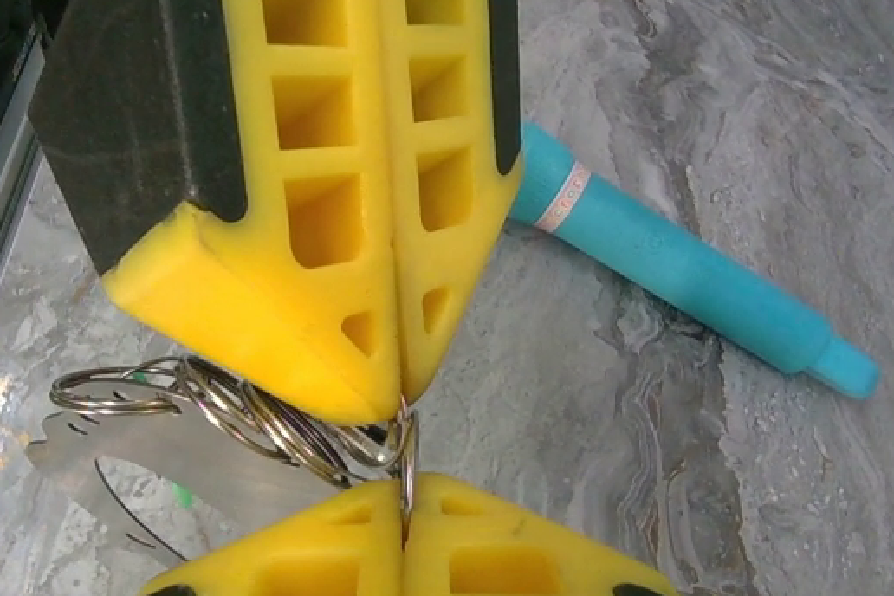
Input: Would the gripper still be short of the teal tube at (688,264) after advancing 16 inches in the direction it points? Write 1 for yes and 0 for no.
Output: 0
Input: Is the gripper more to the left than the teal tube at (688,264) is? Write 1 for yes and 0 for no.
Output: 1
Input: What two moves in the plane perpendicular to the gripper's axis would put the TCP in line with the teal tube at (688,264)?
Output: right 5.3 inches, down 2.5 inches
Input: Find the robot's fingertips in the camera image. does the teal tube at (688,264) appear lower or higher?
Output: higher
